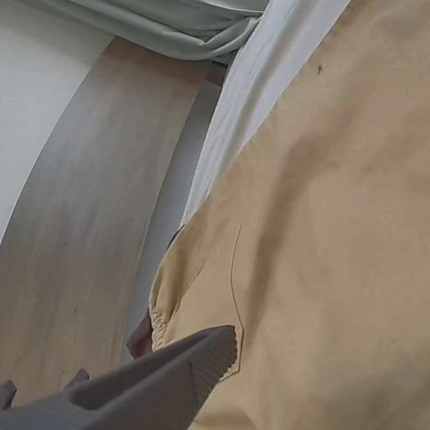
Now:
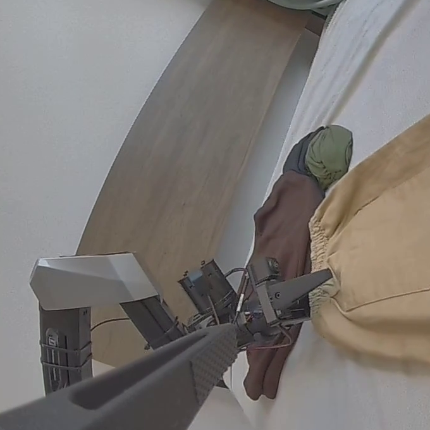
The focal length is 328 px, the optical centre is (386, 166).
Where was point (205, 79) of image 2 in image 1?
[89, 154]
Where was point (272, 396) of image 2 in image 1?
out of view
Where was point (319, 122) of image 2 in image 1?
[203, 204]
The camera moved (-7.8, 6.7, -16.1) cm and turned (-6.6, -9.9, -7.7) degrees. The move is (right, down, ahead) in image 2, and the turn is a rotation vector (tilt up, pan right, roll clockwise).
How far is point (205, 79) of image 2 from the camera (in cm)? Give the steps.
In image 1: (89, 154)
Lens distortion: too large to triangulate
Estimated depth ≈ 104.6 cm
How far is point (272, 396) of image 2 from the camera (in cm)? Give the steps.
In image 1: out of view, so can't triangulate
Estimated depth ≈ 45.2 cm
